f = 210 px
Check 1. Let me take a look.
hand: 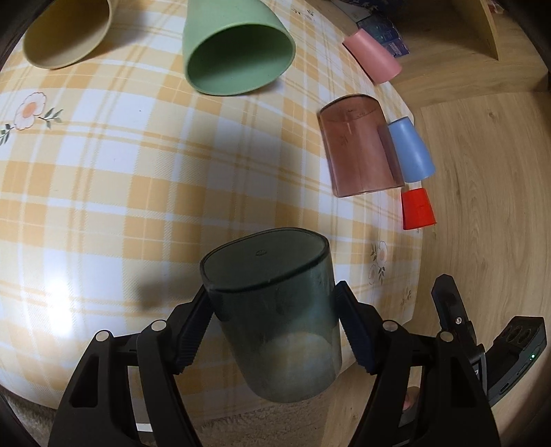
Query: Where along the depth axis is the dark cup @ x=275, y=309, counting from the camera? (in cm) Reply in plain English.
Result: From the viewpoint of this photo, the dark cup @ x=275, y=309 is 7.8 centimetres away.
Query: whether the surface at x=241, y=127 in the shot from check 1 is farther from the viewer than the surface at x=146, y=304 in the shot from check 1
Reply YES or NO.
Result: YES
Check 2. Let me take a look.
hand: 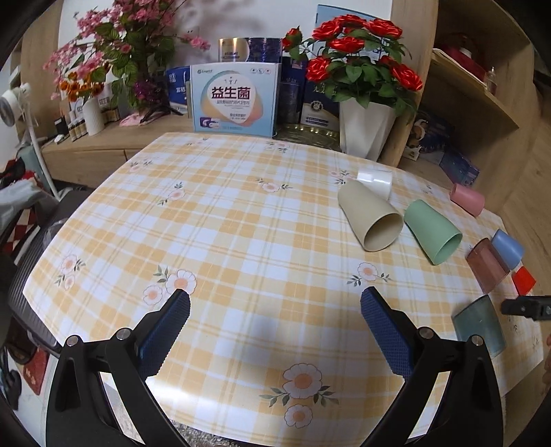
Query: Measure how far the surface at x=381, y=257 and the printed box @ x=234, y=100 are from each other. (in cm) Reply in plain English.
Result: The surface at x=381, y=257 and the printed box @ x=234, y=100 are 57.5 centimetres apart.
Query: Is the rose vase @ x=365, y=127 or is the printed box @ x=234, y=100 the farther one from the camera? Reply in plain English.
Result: Seen from the camera, of the rose vase @ x=365, y=127 and the printed box @ x=234, y=100 the further one is the printed box.
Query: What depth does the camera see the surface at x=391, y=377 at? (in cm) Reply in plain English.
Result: The surface at x=391, y=377 is at a depth of 16.6 centimetres.
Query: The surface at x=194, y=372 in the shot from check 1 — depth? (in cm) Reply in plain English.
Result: The distance between the camera and the surface at x=194, y=372 in the shot from check 1 comes out to 12.0 centimetres.
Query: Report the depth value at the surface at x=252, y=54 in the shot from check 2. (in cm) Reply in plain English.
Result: The camera depth at the surface at x=252, y=54 in the shot from check 2 is 51.9 centimetres.
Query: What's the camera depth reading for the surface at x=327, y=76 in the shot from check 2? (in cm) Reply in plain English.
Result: The camera is separated from the surface at x=327, y=76 in the shot from check 2 by 37.8 centimetres.
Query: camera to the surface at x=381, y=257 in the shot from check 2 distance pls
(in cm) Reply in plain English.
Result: From the lens, the surface at x=381, y=257 in the shot from check 2 is about 28.8 centimetres away.
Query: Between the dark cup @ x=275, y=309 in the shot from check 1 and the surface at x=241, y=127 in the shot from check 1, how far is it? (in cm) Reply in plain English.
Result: The real-world distance between the surface at x=241, y=127 in the shot from check 1 and the dark cup @ x=275, y=309 in the shot from check 1 is approximately 13.1 centimetres.
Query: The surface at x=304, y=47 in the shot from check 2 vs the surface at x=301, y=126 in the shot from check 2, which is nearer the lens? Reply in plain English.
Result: In the depth comparison of the surface at x=304, y=47 in the shot from check 2 and the surface at x=301, y=126 in the shot from check 2, the closer one is the surface at x=304, y=47 in the shot from check 2.
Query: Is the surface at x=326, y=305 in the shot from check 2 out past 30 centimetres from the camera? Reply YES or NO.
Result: NO
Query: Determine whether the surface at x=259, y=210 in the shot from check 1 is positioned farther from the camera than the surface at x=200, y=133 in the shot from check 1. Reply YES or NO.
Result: YES
